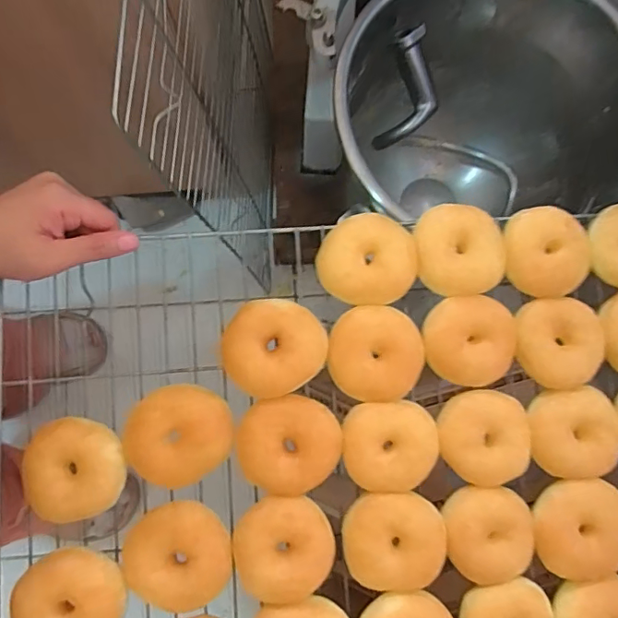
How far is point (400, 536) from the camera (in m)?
0.35
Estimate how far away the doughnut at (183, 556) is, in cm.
34.8
